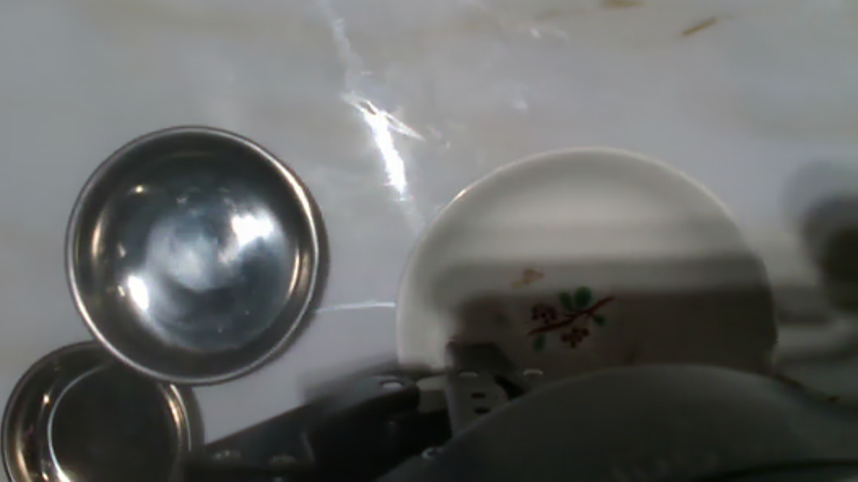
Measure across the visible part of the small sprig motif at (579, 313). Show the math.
Physical span ≈ 2.4 cm
Opposite edges: (533, 337), (612, 297)
Span in the image = sqrt((612 - 533)^2 + (337 - 297)^2) = 89 px
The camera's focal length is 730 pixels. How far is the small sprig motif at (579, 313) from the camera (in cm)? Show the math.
Distance from the camera = focal length * physical span / span in the image = 730 * 2.4 / 89 = 19.7 cm
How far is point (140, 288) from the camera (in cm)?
23.1
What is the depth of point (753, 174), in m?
0.22
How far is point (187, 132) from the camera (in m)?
0.22
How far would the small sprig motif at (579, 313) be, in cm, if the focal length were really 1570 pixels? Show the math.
Distance from the camera = focal length * physical span / span in the image = 1570 * 2.4 / 89 = 42.3 cm
